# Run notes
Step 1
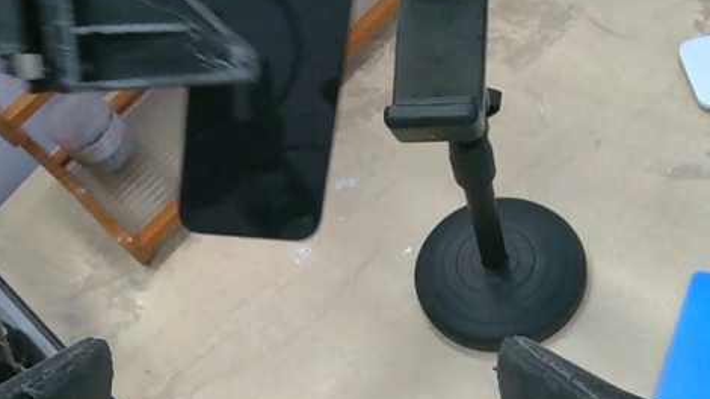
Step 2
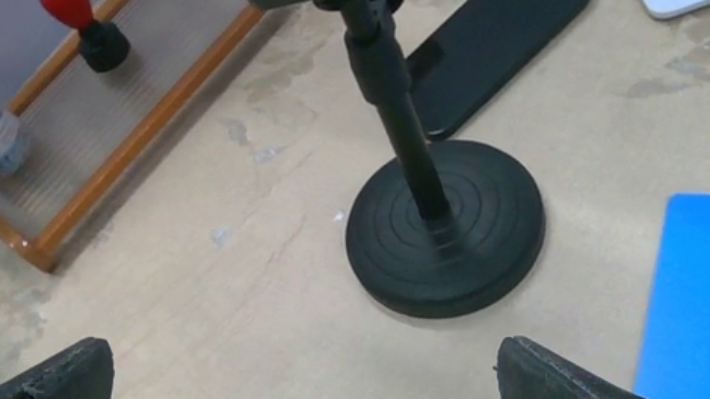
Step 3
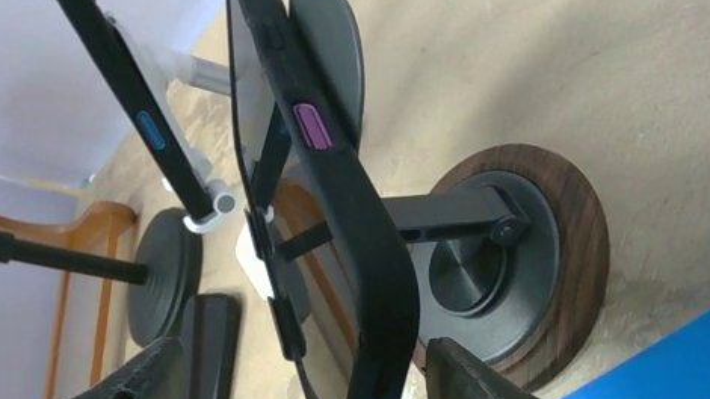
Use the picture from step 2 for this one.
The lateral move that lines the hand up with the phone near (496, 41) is 122 mm right.
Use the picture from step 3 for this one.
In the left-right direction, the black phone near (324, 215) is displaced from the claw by 4 mm right.
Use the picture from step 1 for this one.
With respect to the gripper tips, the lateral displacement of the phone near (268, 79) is 18 mm left.
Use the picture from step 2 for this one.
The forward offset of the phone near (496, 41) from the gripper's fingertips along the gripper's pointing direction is 307 mm.
